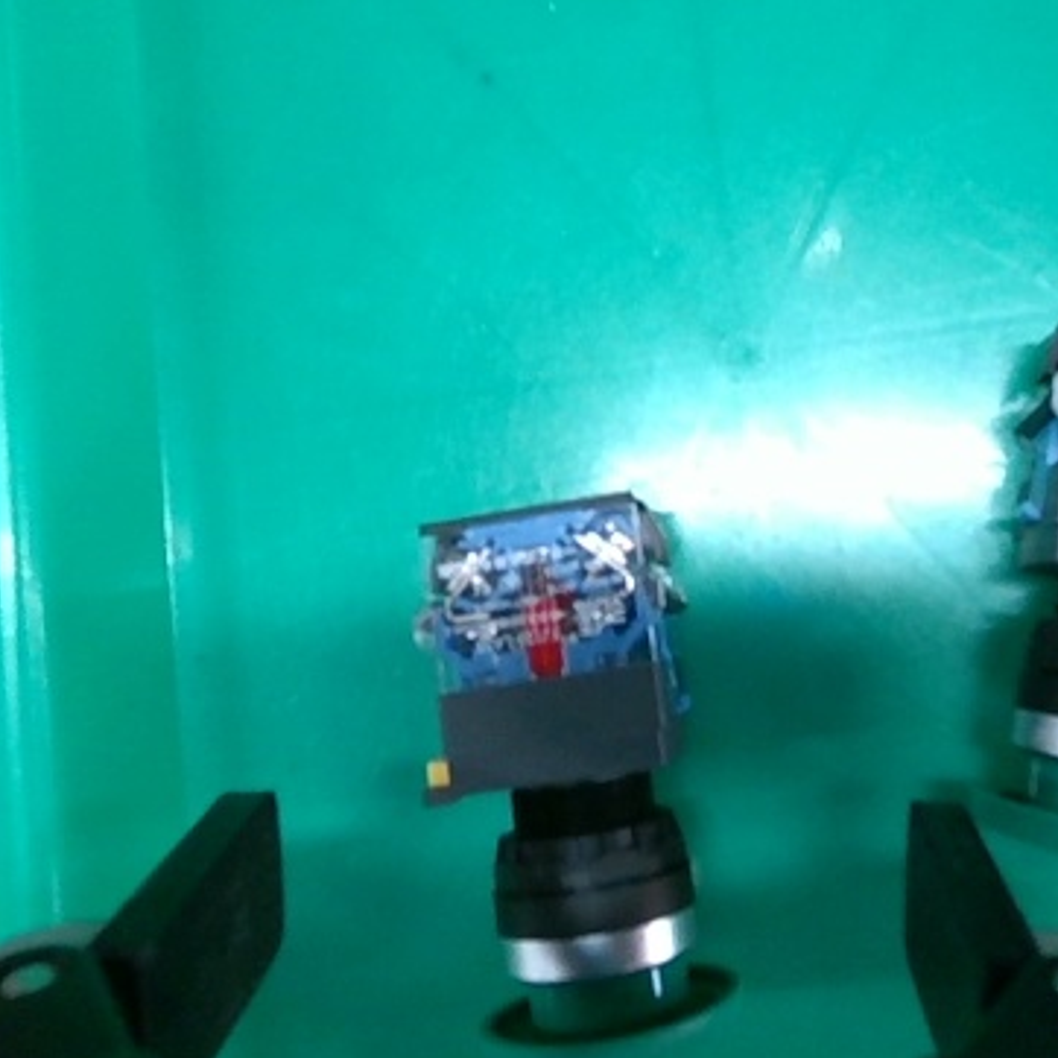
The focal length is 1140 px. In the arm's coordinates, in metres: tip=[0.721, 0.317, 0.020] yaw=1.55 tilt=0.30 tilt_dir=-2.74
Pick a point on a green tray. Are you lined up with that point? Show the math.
Green tray: at (486, 109)
Spot straight below the gripper: (605, 834)
Error right in the picture: about -0.025 m
Error up in the picture: about 0.121 m
Picture right, in the arm's axes = (cos(yaw), sin(yaw)) = (cos(1.55), sin(1.55)) = (0.021, 1.000)
Picture up, in the arm's axes = (-sin(yaw), cos(yaw)) = (-1.000, 0.021)
Move = error right * picture right + error up * picture up = -0.025 * (0.021, 1.000) + 0.121 * (-1.000, 0.021) = (-0.122, -0.022) m
Target = tip + move = (0.721, 0.317) + (-0.122, -0.022) = (0.599, 0.295) m
Distance to move = sqrt((-0.122)^2 + (-0.022)^2) = 0.124 m
Lined up (within 0.02 m)? 0.124 >= 0.02, so no
